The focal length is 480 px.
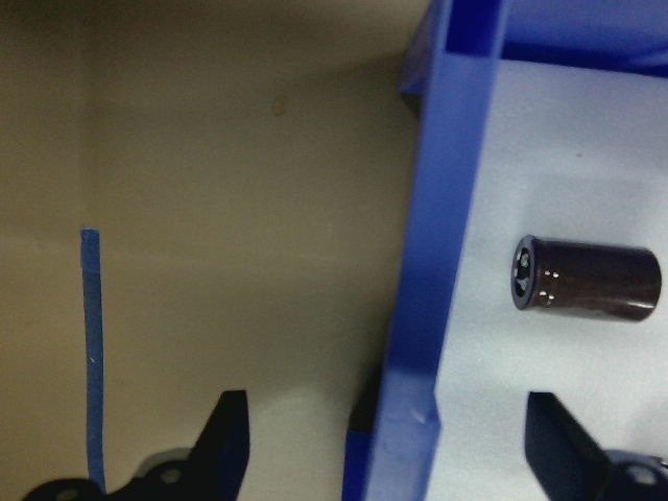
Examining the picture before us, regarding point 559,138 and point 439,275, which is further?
point 559,138

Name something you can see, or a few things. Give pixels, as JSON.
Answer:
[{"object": "battery box", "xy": [418, 314]}]

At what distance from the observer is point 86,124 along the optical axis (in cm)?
21.3

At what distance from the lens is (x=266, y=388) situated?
238mm

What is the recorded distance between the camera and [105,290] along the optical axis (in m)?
0.232

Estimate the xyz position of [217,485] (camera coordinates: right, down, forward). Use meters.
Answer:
(-0.028, 0.054, 0.112)

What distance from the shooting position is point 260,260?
22.3 centimetres

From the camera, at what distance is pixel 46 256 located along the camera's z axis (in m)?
0.230

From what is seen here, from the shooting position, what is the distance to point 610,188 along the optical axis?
20.2cm

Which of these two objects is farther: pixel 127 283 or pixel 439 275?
pixel 127 283

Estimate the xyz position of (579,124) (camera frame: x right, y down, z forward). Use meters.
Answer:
(0.099, -0.052, 0.198)

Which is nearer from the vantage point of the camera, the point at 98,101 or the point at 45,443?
the point at 98,101

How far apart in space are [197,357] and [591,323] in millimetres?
185

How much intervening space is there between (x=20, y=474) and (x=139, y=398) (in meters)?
0.088

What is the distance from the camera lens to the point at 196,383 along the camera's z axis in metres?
0.240

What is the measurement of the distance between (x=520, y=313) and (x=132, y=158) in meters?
0.188

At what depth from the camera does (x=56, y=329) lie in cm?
23.9

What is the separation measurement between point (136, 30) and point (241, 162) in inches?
2.72
